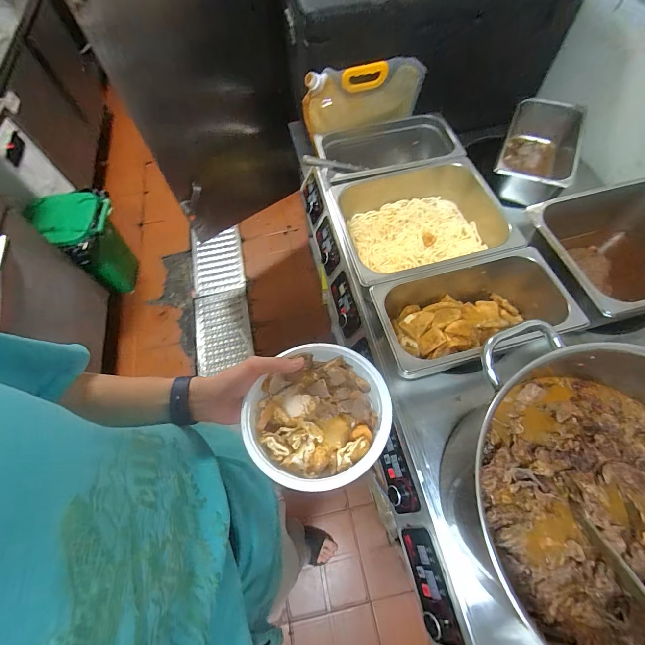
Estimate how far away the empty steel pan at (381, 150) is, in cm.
79.3
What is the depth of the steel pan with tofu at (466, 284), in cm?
59.7
